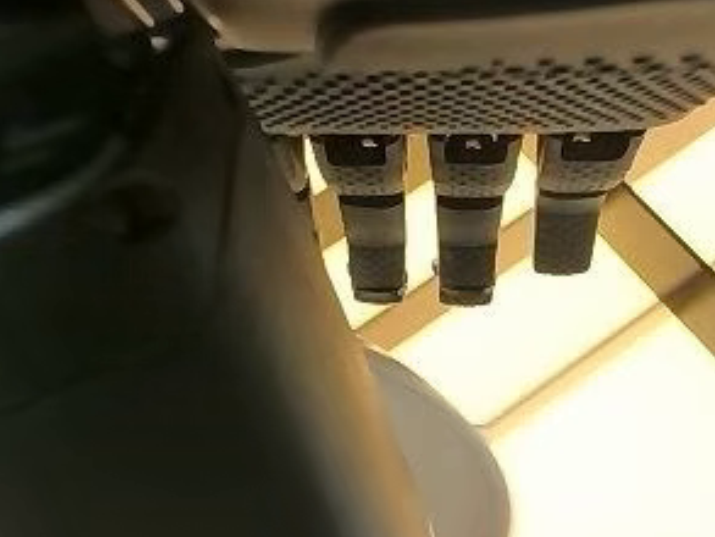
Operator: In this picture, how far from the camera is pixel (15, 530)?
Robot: 62 millimeters
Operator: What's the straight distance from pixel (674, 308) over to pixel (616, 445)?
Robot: 191 millimeters
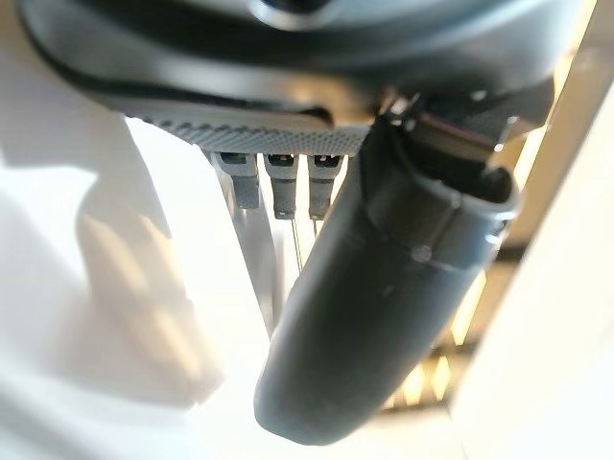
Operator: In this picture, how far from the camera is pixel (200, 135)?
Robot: 75 millimeters
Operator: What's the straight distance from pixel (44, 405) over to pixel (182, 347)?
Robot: 66 millimeters
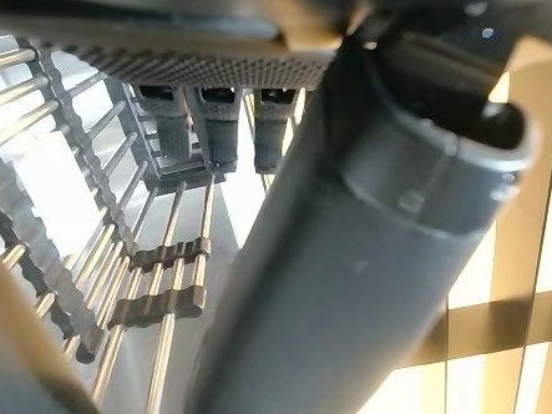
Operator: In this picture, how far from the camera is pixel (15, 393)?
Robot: 64 millimeters
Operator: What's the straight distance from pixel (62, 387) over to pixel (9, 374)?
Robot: 16 millimeters
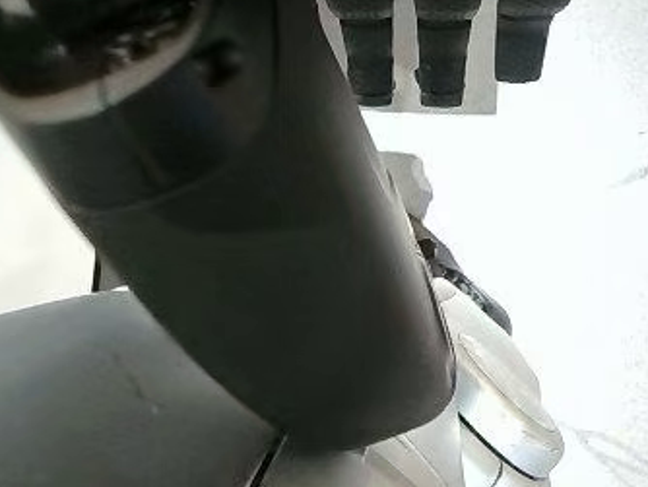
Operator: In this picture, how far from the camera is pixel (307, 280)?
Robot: 76 millimeters
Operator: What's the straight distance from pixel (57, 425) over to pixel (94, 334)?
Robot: 20 millimeters
